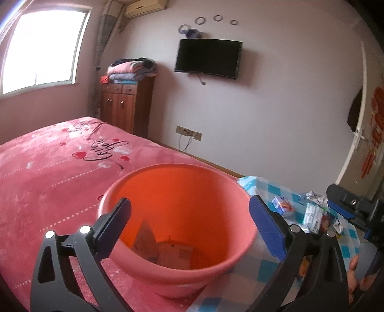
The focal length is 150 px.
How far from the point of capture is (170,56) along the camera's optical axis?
1.533 meters

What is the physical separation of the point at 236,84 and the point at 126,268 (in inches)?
62.13

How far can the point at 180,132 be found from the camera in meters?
1.822

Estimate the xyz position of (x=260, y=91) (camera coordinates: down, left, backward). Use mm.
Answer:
(-649, -701, -1229)

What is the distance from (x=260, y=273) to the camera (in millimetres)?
201

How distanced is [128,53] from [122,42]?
1.129 feet

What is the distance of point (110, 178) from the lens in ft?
1.739

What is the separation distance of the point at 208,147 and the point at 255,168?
1.937ft

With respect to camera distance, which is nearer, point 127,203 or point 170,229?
point 127,203

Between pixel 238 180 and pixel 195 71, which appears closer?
pixel 238 180

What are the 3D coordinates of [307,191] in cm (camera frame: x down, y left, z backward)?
(39.3, -134.1, -125.9)

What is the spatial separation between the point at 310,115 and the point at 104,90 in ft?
8.834

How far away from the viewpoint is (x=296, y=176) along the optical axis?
129.3cm

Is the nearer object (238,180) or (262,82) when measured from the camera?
(238,180)

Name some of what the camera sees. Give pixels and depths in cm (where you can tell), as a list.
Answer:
- orange bucket (178,192): 29.0 cm
- pink bedspread (48,168)

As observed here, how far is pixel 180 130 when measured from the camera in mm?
1809

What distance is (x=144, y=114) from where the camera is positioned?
73.38 inches

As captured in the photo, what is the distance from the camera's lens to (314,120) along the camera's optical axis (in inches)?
40.87
